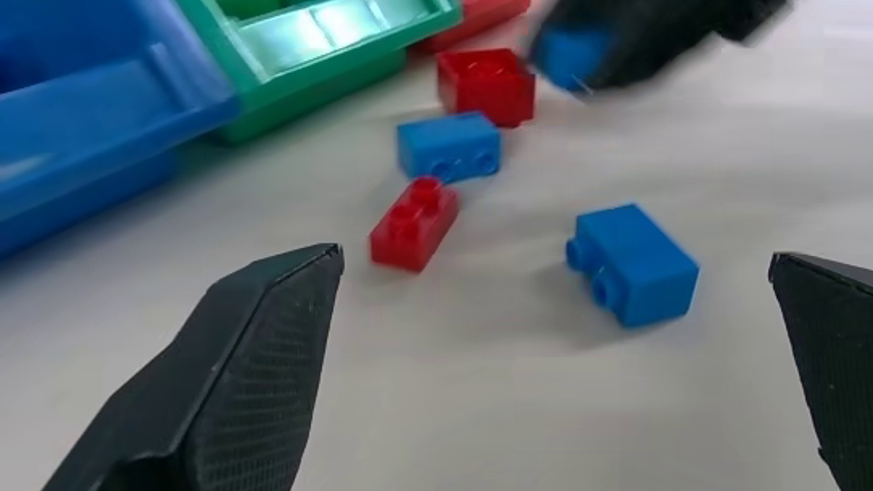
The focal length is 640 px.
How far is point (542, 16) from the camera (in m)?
0.22
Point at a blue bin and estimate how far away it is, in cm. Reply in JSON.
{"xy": [108, 79], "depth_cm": 17.2}
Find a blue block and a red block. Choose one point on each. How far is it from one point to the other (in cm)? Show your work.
Blue block: at (641, 277), depth ≈ 16.0 cm
Red block: at (409, 232), depth ≈ 18.2 cm
Gap in the image plane ≈ 6.3 cm
Depth gap = 18.2 − 16.0 = 2.2 cm
Distance = √(gap in the image plane² + depth gap²) = √(6.3² + 2.2²) = 6.7 cm
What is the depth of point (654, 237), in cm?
17.4
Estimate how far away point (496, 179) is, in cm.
22.7
